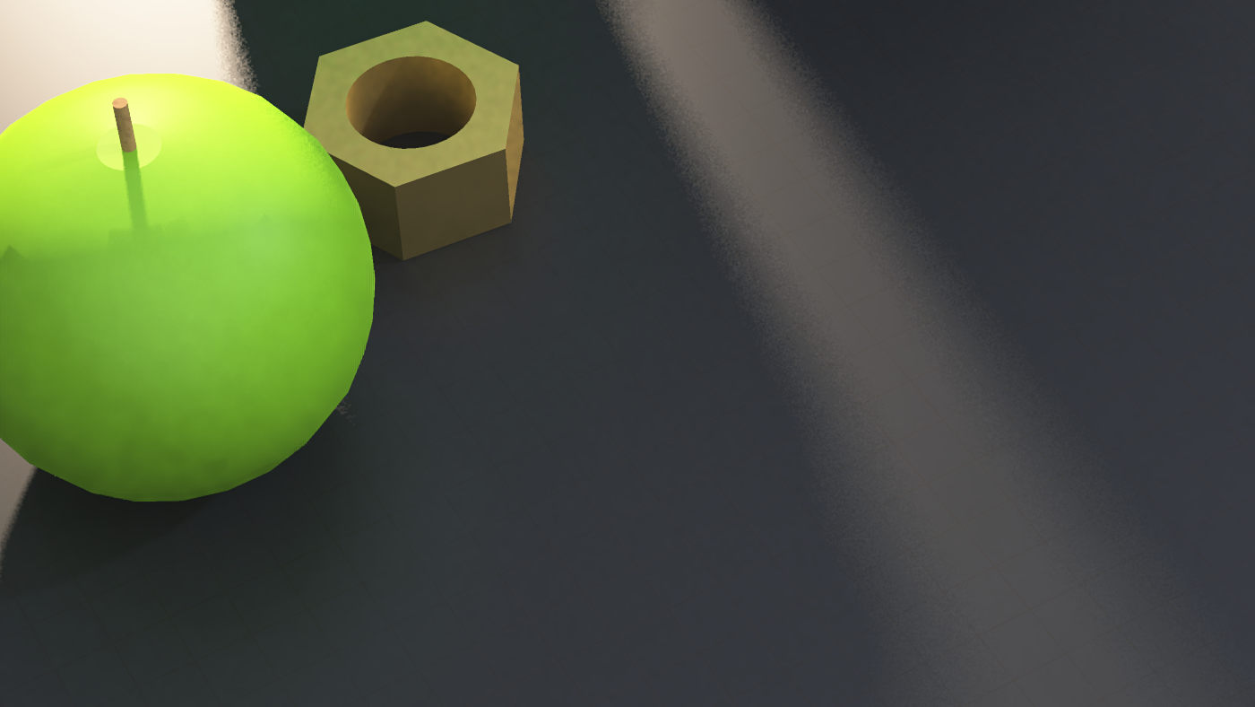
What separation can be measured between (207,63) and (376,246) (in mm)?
63

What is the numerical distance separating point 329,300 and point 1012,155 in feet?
0.50

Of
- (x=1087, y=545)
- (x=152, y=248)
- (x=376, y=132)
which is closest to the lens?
(x=152, y=248)

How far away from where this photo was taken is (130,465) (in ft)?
1.67

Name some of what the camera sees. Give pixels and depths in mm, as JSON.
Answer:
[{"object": "nut", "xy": [421, 99], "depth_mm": 595}]

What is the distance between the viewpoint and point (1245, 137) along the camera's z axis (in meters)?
0.60

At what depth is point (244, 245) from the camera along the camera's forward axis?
1.638 feet

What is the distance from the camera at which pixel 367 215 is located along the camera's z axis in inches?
22.69

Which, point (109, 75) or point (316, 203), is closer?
point (316, 203)

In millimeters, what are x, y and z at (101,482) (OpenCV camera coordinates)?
(-88, 22, 516)

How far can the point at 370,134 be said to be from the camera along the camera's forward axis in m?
0.60

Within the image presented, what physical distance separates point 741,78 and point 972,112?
4.6 cm

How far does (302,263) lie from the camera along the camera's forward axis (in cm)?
50.6

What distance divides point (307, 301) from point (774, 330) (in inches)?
3.92

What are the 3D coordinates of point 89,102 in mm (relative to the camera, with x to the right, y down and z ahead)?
(-90, -42, 514)

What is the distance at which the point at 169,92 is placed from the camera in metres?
0.52

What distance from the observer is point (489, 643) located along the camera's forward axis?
522 mm

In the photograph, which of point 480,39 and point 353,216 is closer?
point 353,216
